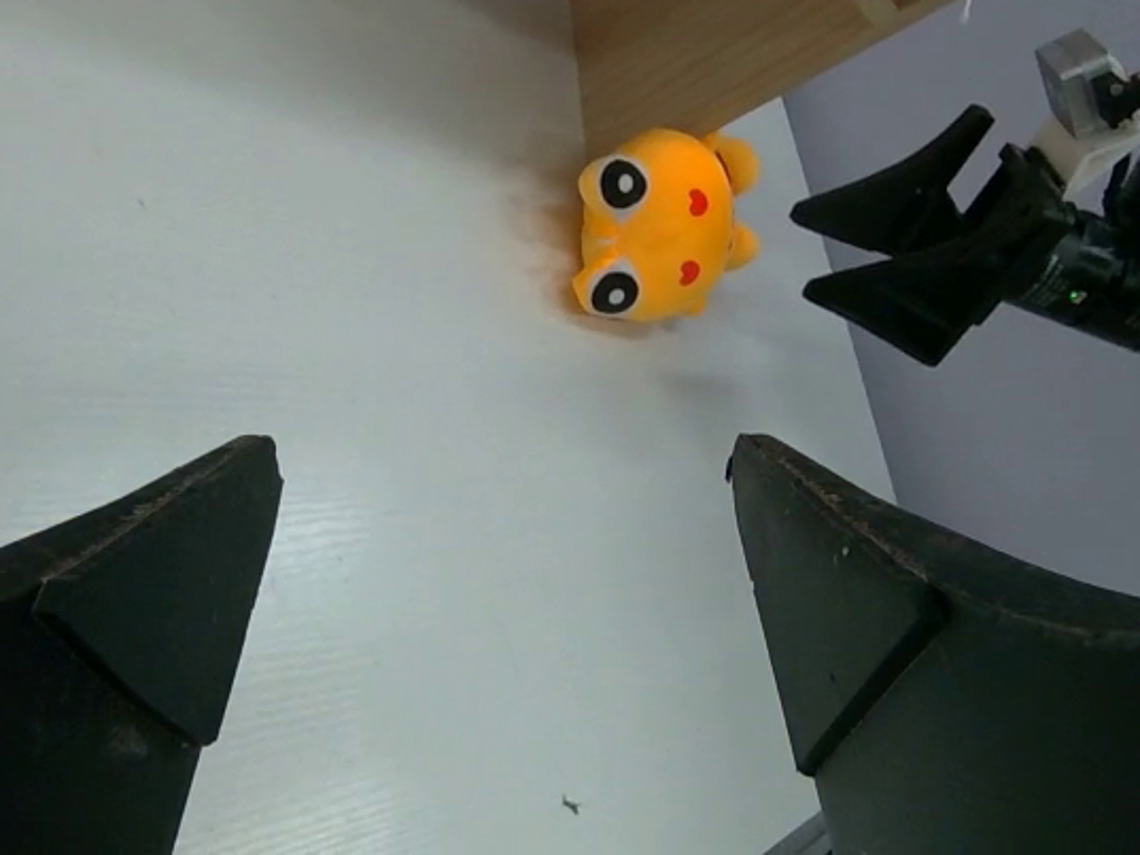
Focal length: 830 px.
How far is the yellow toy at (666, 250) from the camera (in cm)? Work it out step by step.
Actual span ~ 11.2 cm
Opposite edges: (664, 318), (672, 129)
Apparent span = sqrt((672 - 664)**2 + (318 - 129)**2) = 189 px
Depth = focal length * actual span / apparent span = 830 * 11.2 / 189 = 49.2 cm
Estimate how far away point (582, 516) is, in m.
0.452
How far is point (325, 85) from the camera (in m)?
0.411
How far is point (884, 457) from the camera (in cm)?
85.6
